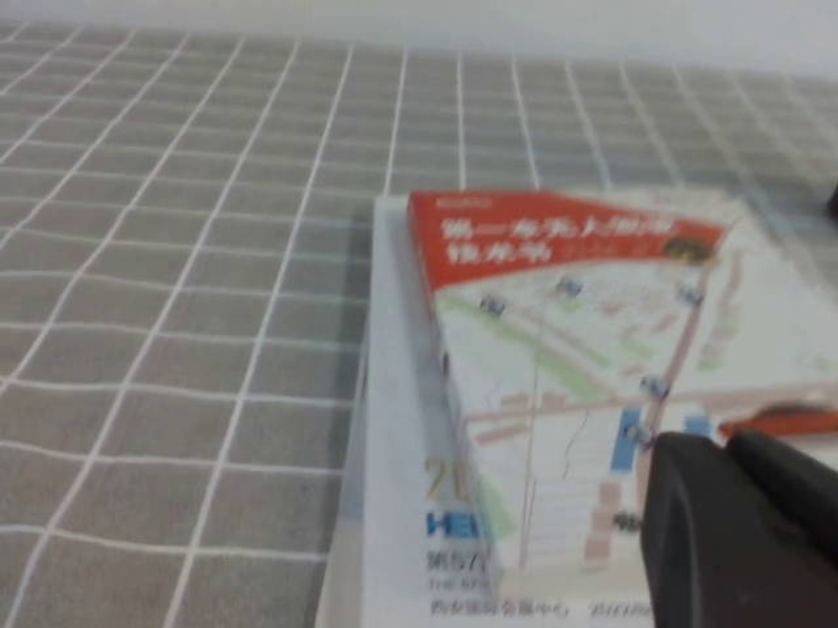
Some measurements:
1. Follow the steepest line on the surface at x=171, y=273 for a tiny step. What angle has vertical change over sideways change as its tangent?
Approx. 0 deg
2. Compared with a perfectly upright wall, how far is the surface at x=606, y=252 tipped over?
Approx. 89 deg
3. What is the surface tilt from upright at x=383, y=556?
Approx. 88 deg
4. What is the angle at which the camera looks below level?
Approx. 36 deg
